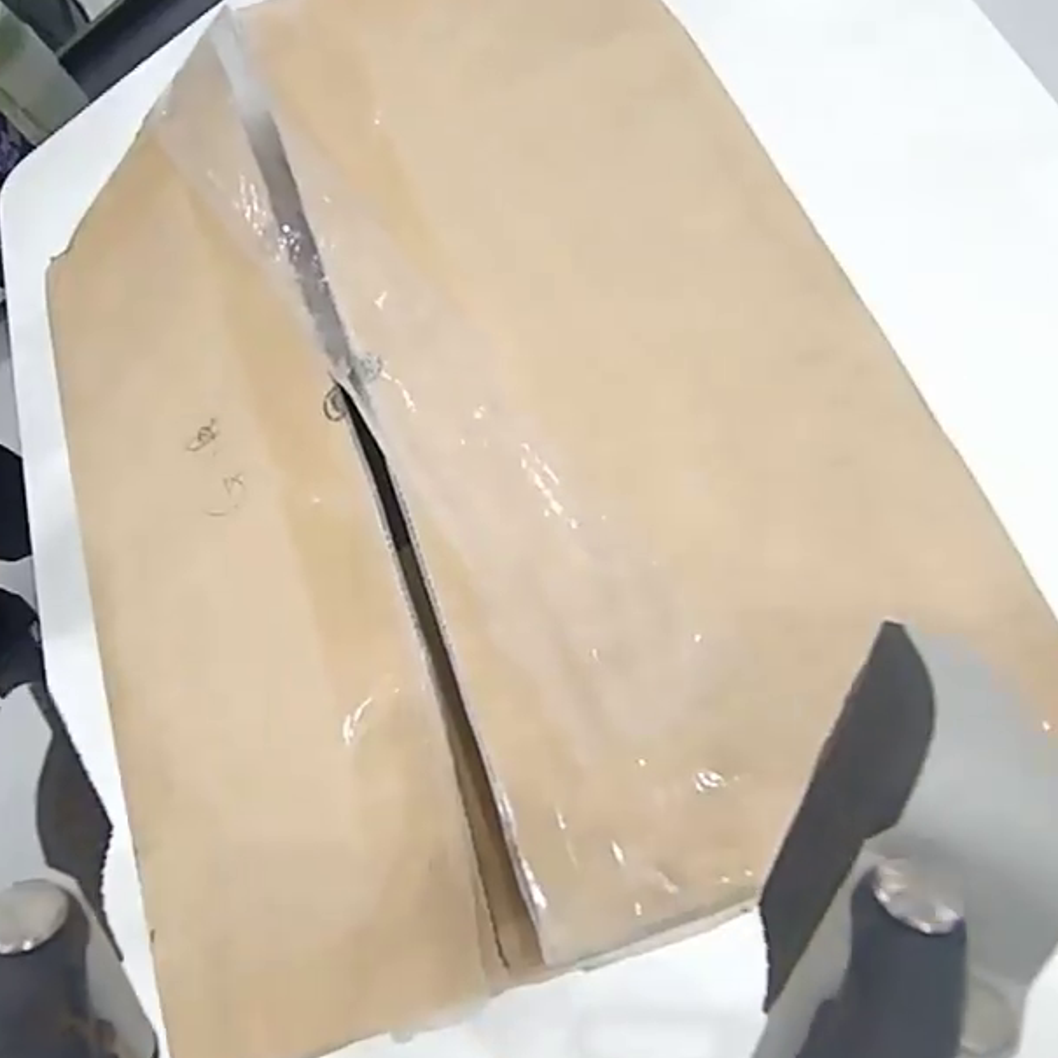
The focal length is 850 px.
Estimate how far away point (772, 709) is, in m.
0.171
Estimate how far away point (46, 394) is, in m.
0.559
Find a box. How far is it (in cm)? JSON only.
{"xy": [511, 483], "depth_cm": 19.9}
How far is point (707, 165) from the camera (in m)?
0.211
